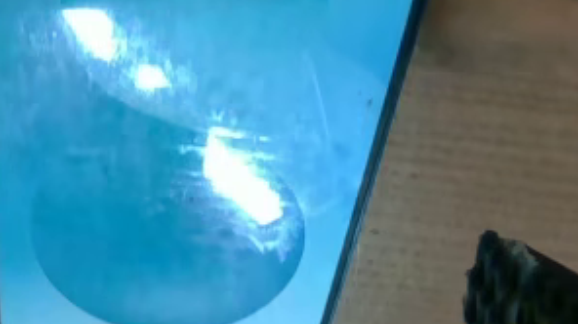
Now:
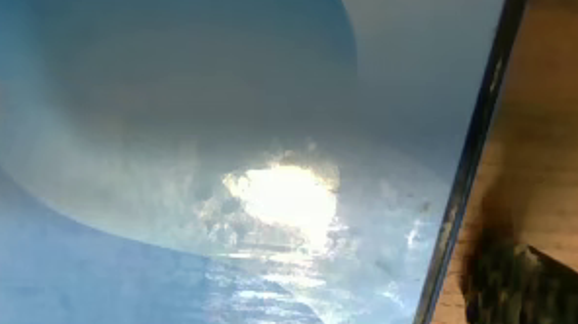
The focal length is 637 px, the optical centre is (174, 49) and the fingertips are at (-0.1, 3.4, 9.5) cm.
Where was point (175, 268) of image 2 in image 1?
[190, 144]
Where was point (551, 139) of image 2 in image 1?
[457, 66]
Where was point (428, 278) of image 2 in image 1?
[369, 159]
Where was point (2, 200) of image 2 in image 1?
[72, 84]
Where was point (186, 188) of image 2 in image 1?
[203, 81]
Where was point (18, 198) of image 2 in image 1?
[84, 83]
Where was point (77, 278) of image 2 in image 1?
[117, 149]
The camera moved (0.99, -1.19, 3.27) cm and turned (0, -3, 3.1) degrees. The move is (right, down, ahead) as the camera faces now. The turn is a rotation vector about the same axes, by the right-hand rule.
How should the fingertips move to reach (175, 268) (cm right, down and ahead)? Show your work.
Match in image 1: (190, 144)
Lens distortion: small
Without the rotation = (190, 144) rotated by (0, 3, -3.1) degrees = (229, 142)
Parallax in y = 142 - 268 = -126 px
Pixels from centre = 142 - 49 = 93 px
Depth = (focal length * move down - pixels from centre * move ahead) / parallax = (637 * (-1.19) - 93 * 3.27) / (-126) = (-758.03 - 304.11) / (-126) = -1062.14 / (-126) = 8.4 cm
Right of the camera = (x - centre x) * depth / focal length = (175 - 174) * 8.4 / 637 = 0.0 cm
Down from the camera = (y - centre y) * depth / focal length = (268 - 49) * 8.4 / 637 = 2.9 cm
Offset = (right, down, depth) - fingertips = (0.0, 2.9, 8.4) - (-0.1, 3.4, 9.5) = (0.1, -0.5, -1.1) cm
Would closing now pinch that exact spot? yes
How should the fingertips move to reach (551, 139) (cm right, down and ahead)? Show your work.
Match in image 1: (457, 66)
Lens distortion: small
Without the rotation = (457, 66) rotated by (0, 3, -3.1) degrees = (498, 50)
Parallax in y = 50 - 139 = -89 px
Pixels from centre = 50 - 49 = 1 px
Depth = (focal length * move down - pixels from centre * move ahead) / parallax = (637 * (-1.19) - 1 * 3.27) / (-89) = (-758.03 - 3.27) / (-89) = -761.3 / (-89) = 8.6 cm
Right of the camera = (x - centre x) * depth / focal length = (551 - 174) * 8.6 / 637 = 5.1 cm
Down from the camera = (y - centre y) * depth / focal length = (139 - 49) * 8.6 / 637 = 1.2 cm
Offset = (right, down, depth) - fingertips = (5.1, 1.2, 8.6) - (-0.1, 3.4, 9.5) = (5.2, -2.2, -0.9) cm
Would closing now pinch that exact spot? no
